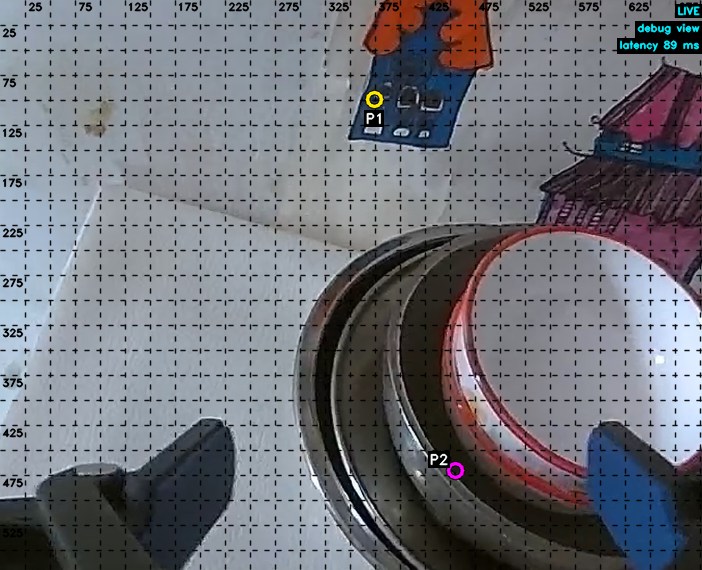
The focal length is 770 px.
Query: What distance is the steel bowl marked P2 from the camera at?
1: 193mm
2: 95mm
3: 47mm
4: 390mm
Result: 1
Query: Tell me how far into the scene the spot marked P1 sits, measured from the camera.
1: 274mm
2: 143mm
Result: 1
